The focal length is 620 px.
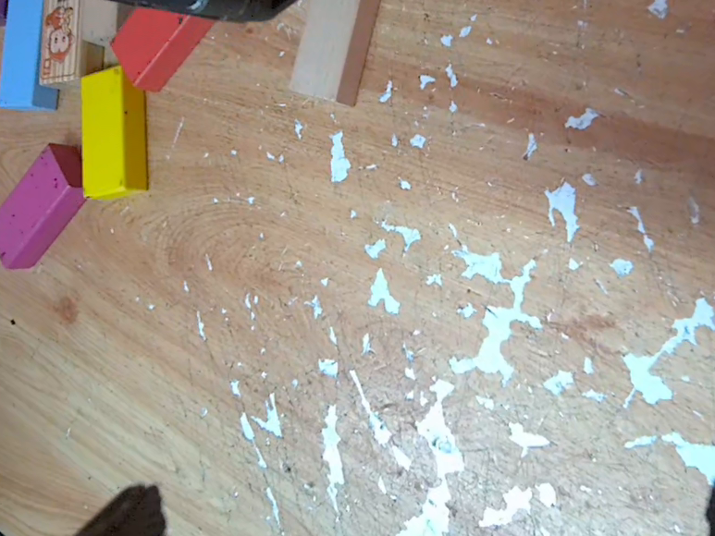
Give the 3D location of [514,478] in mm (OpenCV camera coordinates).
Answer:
(58, 69, 230)

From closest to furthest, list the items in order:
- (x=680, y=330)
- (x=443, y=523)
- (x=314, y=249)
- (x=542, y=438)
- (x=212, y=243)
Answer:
(x=680, y=330)
(x=542, y=438)
(x=443, y=523)
(x=314, y=249)
(x=212, y=243)

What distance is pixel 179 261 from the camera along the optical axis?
310 millimetres

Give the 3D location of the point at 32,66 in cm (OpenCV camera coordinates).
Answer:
(-17.0, -10.3, 34.4)

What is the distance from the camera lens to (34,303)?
1.191 ft

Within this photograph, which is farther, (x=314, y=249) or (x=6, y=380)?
(x=6, y=380)

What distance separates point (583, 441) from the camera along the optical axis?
21.7cm

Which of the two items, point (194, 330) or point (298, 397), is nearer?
point (298, 397)

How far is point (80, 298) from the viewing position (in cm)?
34.4

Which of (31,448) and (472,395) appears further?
(31,448)

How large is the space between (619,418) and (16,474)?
1.021ft

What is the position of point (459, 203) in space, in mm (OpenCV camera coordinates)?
(40, -24, 236)

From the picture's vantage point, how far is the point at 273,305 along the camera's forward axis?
283mm

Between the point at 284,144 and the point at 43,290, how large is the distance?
0.548 ft

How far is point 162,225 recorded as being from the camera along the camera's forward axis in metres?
0.315

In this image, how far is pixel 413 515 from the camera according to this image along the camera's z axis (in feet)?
0.825

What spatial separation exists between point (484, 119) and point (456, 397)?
0.099 metres

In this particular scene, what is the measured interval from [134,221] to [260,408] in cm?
11.1

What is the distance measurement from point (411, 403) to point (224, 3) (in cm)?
15.7

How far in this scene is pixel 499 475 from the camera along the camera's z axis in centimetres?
23.3

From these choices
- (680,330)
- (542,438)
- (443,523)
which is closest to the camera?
(680,330)

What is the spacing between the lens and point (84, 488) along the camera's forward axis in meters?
0.343

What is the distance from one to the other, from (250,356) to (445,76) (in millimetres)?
142
